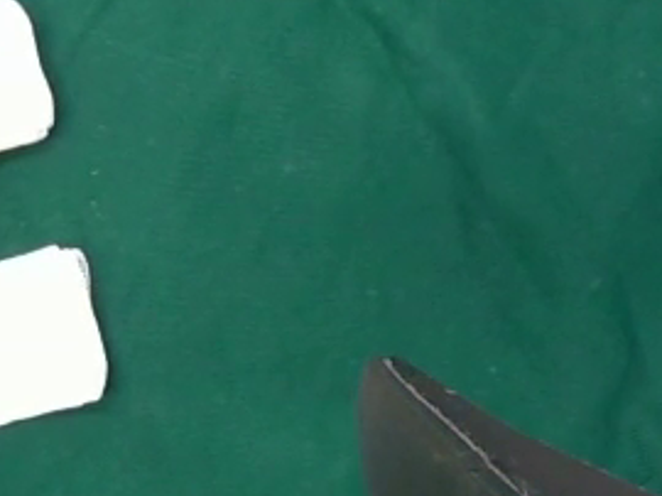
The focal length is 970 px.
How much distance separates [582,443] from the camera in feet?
0.970

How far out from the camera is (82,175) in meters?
0.307

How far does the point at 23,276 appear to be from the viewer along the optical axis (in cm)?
30.0

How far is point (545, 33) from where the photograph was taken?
0.315 metres

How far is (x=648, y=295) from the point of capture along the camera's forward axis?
0.993 feet

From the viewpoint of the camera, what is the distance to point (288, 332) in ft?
0.983

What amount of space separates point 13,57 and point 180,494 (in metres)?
0.151

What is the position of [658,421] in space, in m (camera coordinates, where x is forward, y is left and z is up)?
(0.297, -0.091, -0.049)

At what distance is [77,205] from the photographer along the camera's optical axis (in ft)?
1.003

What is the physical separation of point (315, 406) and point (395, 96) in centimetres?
10.0

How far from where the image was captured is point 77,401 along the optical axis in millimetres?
293

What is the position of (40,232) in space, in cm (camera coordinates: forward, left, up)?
(30.4, 9.4, 0.5)

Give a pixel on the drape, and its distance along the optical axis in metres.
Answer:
[403, 23], 0.316 metres

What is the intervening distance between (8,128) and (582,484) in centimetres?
25.3

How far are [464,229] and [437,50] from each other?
0.058 metres
